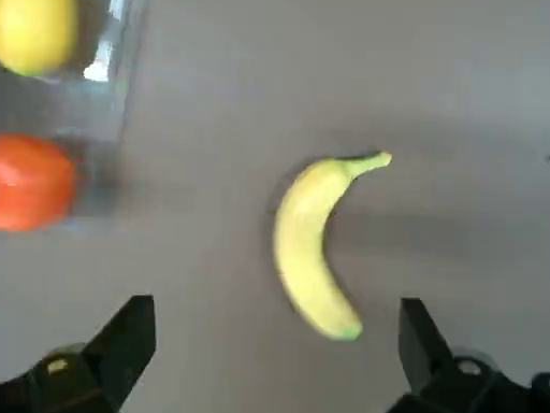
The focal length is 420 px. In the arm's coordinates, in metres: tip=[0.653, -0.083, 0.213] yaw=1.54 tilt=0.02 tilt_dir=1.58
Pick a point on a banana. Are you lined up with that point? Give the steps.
Banana: at (319, 186)
Going straight down, the gripper lands at: (289, 200)
Gap right in the image ≈ 0.025 m
Gap up in the image ≈ 0.012 m
Image right, in the arm's axes = (cos(yaw), sin(yaw)) = (cos(1.54), sin(1.54)) = (0.031, 1.000)
Image up, in the arm's axes = (-sin(yaw), cos(yaw)) = (-1.000, 0.031)
Move = gap right × image right + gap up × image up = 0.025 × (0.031, 1.000) + 0.012 × (-1.000, 0.031) = (-0.011, 0.025) m
Target = tip + move = (0.653, -0.083) + (-0.011, 0.025) = (0.642, -0.058) m
Distance to move = √((-0.011)² + 0.025²) = 0.027 m
Lined up (within 0.02 m)? 0.027 ≥ 0.02, so no
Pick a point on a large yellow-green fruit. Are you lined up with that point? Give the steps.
Large yellow-green fruit: at (26, 14)
Going straight down, the gripper lands at: (289, 200)
Gap right in the image ≈ -0.174 m
Gap up in the image ≈ 0.138 m
Image right, in the arm's axes = (cos(yaw), sin(yaw)) = (cos(1.54), sin(1.54)) = (0.031, 1.000)
Image up, in the arm's axes = (-sin(yaw), cos(yaw)) = (-1.000, 0.031)
Move = gap right × image right + gap up × image up = -0.174 × (0.031, 1.000) + 0.138 × (-1.000, 0.031) = (-0.143, -0.170) m
Target = tip + move = (0.653, -0.083) + (-0.143, -0.170) = (0.510, -0.253) m
Distance to move = √((-0.143)² + (-0.170)²) = 0.222 m
Lined up (within 0.02 m)? 0.222 ≥ 0.02, so no
